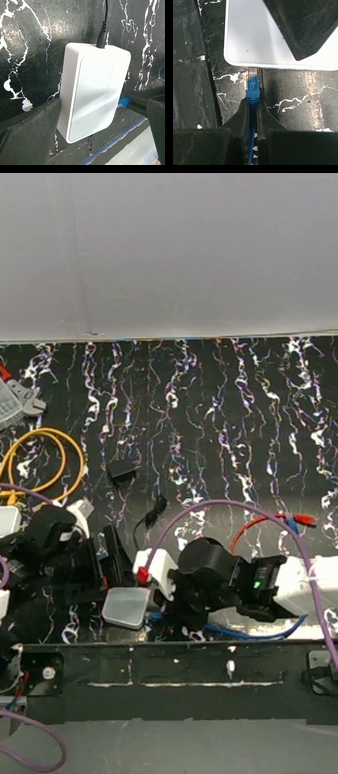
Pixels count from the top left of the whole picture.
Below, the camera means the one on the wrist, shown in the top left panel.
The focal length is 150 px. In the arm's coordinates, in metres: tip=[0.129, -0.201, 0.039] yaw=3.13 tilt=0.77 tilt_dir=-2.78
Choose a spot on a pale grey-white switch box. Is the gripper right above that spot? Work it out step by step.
Pale grey-white switch box: pixel (94, 89)
Spot straight below the gripper: (98, 98)
Error right in the image ≈ -0.004 m
Error up in the image ≈ 0.014 m
Image right, in the arm's axes = (cos(yaw), sin(yaw)) = (cos(3.13), sin(3.13)) = (-1.000, 0.012)
Image up, in the arm's axes = (-sin(yaw), cos(yaw)) = (-0.012, -1.000)
Move = error right × image right + error up × image up = -0.004 × (-1.000, 0.012) + 0.014 × (-0.012, -1.000) = (0.004, -0.014) m
Target = tip + move = (0.129, -0.201) + (0.004, -0.014) = (0.133, -0.215) m
Distance to move = √(0.004² + (-0.014)²) = 0.015 m
Lined up (within 0.02 m)? 0.015 < 0.02, so yes
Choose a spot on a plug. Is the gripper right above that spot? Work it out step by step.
Plug: pixel (123, 102)
Spot straight below the gripper: (98, 98)
Error right in the image ≈ 0.049 m
Error up in the image ≈ -0.040 m
Image right, in the arm's axes = (cos(yaw), sin(yaw)) = (cos(3.13), sin(3.13)) = (-1.000, 0.012)
Image up, in the arm's axes = (-sin(yaw), cos(yaw)) = (-0.012, -1.000)
Move = error right × image right + error up × image up = 0.049 × (-1.000, 0.012) + (-0.040) × (-0.012, -1.000) = (-0.049, 0.041) m
Target = tip + move = (0.129, -0.201) + (-0.049, 0.041) = (0.080, -0.160) m
Distance to move = √((-0.049)² + 0.041²) = 0.064 m
Lined up (within 0.02 m)? 0.064 ≥ 0.02, so no
